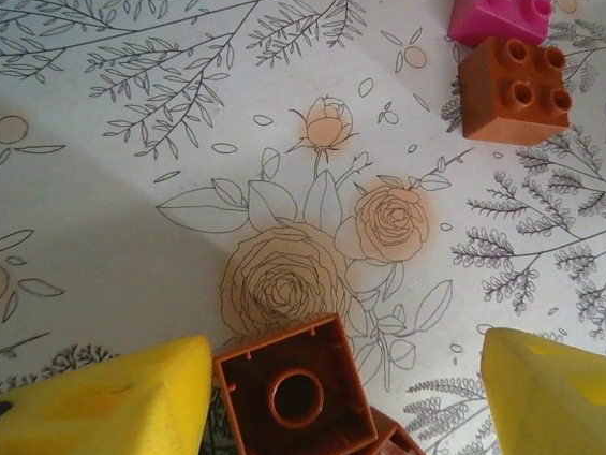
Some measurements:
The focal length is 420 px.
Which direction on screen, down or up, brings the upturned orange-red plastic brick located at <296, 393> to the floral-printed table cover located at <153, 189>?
up
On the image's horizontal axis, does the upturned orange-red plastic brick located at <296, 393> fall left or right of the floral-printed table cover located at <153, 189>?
right
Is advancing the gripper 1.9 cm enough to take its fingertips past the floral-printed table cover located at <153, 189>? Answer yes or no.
no
